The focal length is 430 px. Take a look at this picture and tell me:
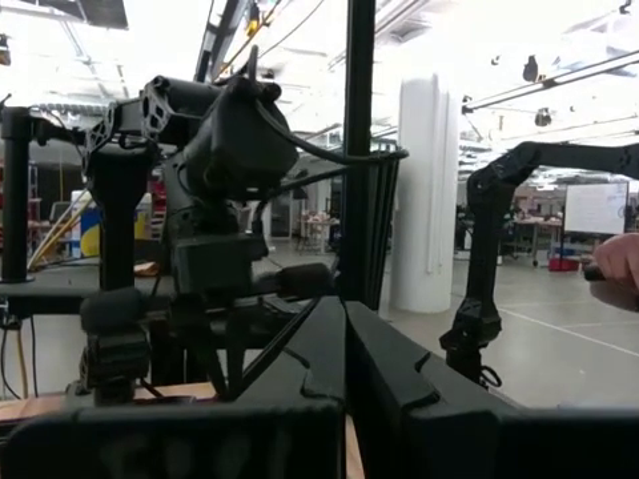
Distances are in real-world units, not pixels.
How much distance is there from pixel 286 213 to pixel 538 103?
311.9 centimetres

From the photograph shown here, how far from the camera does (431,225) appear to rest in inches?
162.86

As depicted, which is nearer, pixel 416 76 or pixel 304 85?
pixel 416 76

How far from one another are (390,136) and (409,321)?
6.317ft

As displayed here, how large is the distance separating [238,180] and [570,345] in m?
3.879

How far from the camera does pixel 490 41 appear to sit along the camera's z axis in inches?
165.60

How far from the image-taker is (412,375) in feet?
0.223

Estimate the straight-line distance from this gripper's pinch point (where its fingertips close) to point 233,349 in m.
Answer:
0.234

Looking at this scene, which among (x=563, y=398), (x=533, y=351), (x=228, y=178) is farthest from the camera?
(x=533, y=351)

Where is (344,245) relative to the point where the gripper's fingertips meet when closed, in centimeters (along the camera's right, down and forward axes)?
(3.1, -1.0, 57.2)

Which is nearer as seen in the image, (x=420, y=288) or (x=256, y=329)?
(x=256, y=329)

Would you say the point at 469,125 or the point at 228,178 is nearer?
the point at 228,178

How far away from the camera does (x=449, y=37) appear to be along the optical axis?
3.991 m

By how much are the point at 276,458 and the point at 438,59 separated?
4.477 metres

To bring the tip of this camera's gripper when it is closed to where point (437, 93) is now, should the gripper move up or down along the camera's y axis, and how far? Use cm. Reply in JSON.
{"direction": "up", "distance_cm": 136.7}

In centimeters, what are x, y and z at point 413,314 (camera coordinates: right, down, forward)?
(90.5, 73.0, 419.4)

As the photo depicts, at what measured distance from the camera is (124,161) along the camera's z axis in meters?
0.553

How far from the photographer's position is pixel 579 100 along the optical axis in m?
4.811

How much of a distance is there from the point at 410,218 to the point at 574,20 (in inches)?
87.53

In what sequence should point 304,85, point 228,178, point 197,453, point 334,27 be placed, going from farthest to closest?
point 304,85
point 334,27
point 228,178
point 197,453

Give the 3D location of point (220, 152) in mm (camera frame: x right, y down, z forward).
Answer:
(-66, -58, 284)

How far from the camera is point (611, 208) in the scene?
4.607 meters

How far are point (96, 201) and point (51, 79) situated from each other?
5011 mm

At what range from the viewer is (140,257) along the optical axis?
3.696ft

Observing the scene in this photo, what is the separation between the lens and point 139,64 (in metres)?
4.427

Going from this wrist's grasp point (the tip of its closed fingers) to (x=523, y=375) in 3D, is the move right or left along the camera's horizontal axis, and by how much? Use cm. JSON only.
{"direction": "right", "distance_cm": 134.5}

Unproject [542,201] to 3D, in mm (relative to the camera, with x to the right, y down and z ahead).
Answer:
(2693, -457, 5263)
